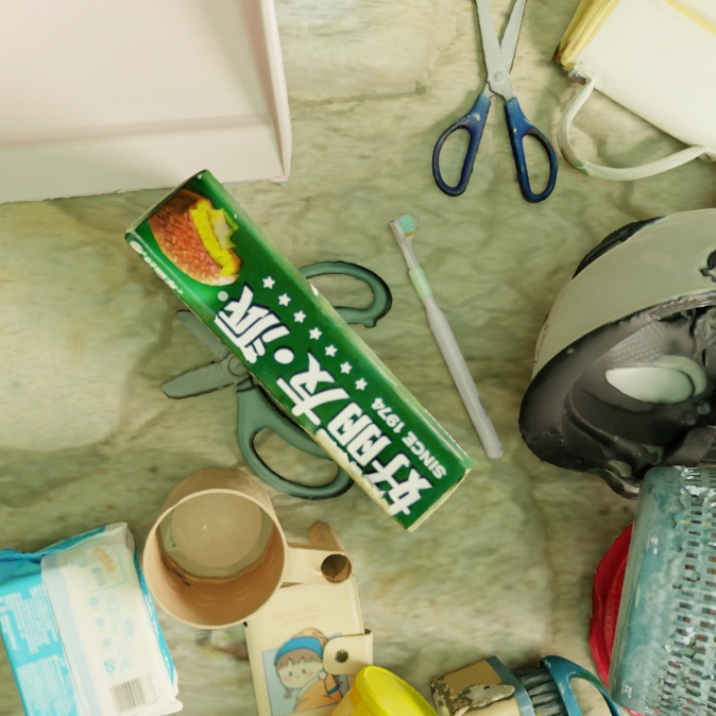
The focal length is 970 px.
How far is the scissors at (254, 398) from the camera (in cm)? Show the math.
Edges: (313, 262), (311, 500)
Real size parallel to the image plane ≈ 16.5 cm
Size in pixels = sqrt((313 - 311)^2 + (500 - 262)^2) = 238 px
Depth = focal length * real size / size in pixels = 970 * 16.5 / 238 = 67.2 cm
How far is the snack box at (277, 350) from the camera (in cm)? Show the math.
Edges: (161, 200), (439, 505)
Real size parallel to the image plane ≈ 25.9 cm
Size in pixels = sqrt((439 - 161)^2 + (505 - 200)^2) = 413 px
Depth = focal length * real size / size in pixels = 970 * 25.9 / 413 = 60.8 cm
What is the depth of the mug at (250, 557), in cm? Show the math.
Edges: (142, 563), (352, 563)
Real size parallel to the image plane ≈ 13.6 cm
Size in pixels = 352 - 142 = 210 px
Depth = focal length * real size / size in pixels = 970 * 13.6 / 210 = 62.8 cm
